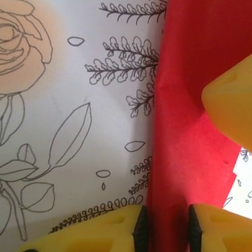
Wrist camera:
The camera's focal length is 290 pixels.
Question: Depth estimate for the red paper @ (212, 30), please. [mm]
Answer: 96

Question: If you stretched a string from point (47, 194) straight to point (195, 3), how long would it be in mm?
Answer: 77

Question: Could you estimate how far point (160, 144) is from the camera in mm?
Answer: 93

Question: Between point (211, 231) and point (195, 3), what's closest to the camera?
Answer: point (211, 231)

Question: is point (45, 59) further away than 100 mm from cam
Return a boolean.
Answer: False

